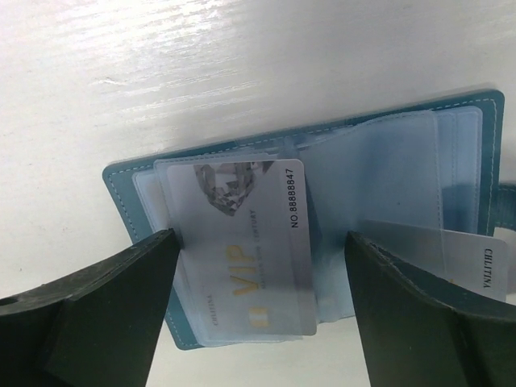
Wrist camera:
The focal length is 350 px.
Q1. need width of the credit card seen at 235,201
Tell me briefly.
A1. 55 mm

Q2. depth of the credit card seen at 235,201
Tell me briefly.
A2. I'd estimate 137 mm.

